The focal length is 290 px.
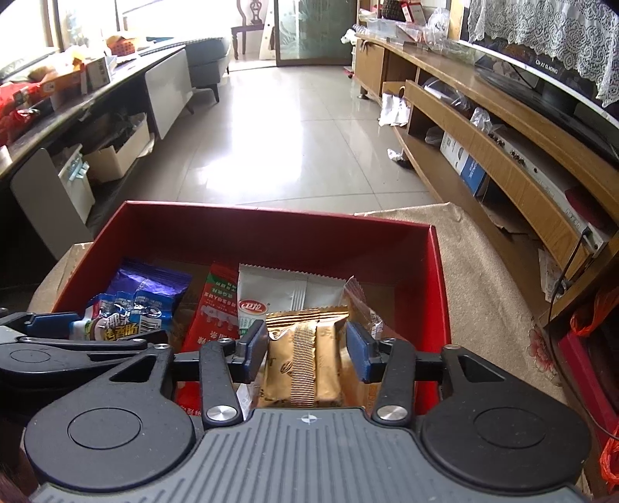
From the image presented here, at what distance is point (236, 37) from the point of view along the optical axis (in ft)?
7.80

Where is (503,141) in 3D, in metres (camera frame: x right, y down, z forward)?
(0.358, -0.221, 0.409)

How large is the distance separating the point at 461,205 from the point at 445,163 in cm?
18.8

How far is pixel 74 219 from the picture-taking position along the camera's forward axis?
0.41 metres

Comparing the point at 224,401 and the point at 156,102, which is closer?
the point at 224,401

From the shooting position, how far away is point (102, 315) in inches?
6.44

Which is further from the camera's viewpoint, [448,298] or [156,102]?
[156,102]

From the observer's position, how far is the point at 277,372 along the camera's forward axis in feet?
0.41

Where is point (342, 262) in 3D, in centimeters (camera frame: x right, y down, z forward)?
(2.7, 0.1, 24.0)

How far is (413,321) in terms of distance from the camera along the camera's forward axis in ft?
0.66

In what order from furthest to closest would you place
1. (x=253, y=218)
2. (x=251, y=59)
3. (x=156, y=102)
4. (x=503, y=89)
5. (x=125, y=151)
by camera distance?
(x=251, y=59) > (x=156, y=102) > (x=125, y=151) > (x=503, y=89) > (x=253, y=218)

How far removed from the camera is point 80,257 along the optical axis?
0.28 metres

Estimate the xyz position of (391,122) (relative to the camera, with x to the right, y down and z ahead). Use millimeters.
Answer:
(277, -466, 865)

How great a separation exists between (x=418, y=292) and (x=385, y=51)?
115.0 centimetres

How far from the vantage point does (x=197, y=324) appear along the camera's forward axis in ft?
0.64

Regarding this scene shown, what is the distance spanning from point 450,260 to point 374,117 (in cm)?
116.6

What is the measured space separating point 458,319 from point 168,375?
0.23 metres

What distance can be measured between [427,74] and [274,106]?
87.0 cm

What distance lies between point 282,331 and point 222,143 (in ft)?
3.51

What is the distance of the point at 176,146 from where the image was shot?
102.9 centimetres

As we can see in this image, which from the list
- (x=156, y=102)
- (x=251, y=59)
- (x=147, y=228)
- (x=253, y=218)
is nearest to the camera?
(x=253, y=218)

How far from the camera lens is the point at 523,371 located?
188mm

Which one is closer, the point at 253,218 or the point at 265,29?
the point at 253,218
